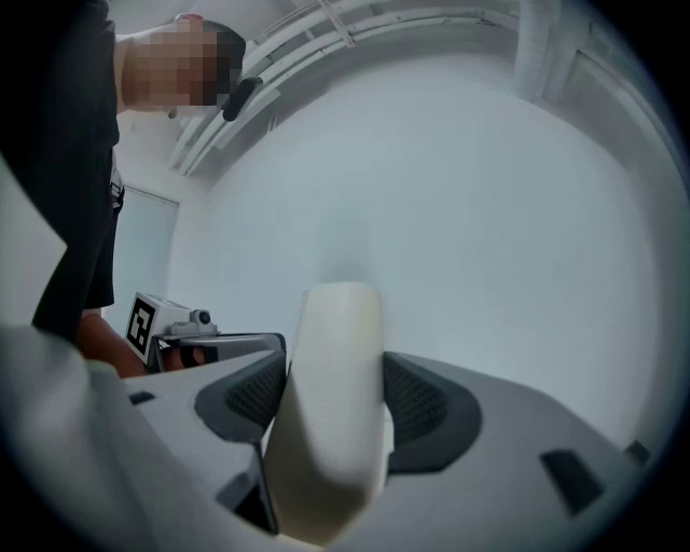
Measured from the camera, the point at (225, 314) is 90.7 centimetres away.
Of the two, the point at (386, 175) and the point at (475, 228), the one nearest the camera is the point at (475, 228).
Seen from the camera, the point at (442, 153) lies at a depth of 46.6 centimetres.
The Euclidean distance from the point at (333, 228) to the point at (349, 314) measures 56.9 centimetres.
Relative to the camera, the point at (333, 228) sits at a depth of 62.4 centimetres.
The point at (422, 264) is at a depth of 48.5 centimetres.
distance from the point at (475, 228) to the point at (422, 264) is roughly 21.2 centimetres
